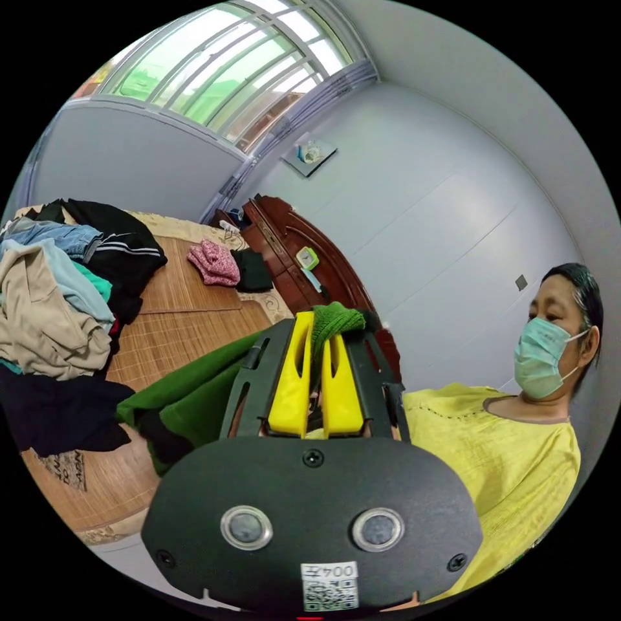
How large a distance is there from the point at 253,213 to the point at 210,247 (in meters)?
0.995

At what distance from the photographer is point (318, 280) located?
5.118 ft

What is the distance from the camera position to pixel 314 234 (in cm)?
155.6

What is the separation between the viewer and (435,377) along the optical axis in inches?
46.03

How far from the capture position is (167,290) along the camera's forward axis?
73.4 cm

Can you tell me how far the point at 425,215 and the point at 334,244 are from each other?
78.9 centimetres

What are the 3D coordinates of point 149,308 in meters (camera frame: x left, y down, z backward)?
(0.718, -0.034, -0.609)

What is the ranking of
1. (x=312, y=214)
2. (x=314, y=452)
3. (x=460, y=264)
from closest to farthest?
(x=314, y=452) < (x=460, y=264) < (x=312, y=214)

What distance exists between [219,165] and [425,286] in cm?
234.8

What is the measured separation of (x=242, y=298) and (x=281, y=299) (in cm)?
35.2

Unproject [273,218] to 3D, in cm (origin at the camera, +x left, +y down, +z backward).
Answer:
(40.2, -102.5, -171.3)

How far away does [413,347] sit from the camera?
1.249 meters

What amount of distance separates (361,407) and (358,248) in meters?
1.494

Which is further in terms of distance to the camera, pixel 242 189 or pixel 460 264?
pixel 242 189

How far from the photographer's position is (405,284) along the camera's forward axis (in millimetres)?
1240

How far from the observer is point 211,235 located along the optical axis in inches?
51.17

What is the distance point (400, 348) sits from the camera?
1.304 meters

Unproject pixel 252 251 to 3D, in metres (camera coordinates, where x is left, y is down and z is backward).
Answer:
(0.492, -0.531, -1.392)

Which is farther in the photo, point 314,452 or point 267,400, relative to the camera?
point 267,400

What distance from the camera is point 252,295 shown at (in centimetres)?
127.9

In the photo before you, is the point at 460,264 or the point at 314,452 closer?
the point at 314,452

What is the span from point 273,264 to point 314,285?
41.4cm

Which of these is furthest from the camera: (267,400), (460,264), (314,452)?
(460,264)
